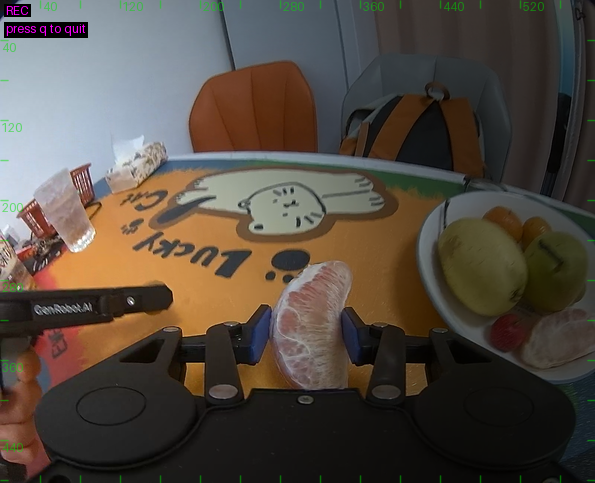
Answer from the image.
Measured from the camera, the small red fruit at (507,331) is 143 mm away.
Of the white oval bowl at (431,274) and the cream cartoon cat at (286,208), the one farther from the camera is the cream cartoon cat.
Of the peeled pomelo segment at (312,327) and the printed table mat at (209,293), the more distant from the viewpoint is the printed table mat.
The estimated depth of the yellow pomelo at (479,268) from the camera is 153 mm.
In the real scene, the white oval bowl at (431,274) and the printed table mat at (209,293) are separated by 192 mm, point to point.
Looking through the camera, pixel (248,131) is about 977 mm away.
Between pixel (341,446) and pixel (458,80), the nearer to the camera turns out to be pixel (341,446).
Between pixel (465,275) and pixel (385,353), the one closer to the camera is pixel (385,353).
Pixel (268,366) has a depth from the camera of 180 mm.
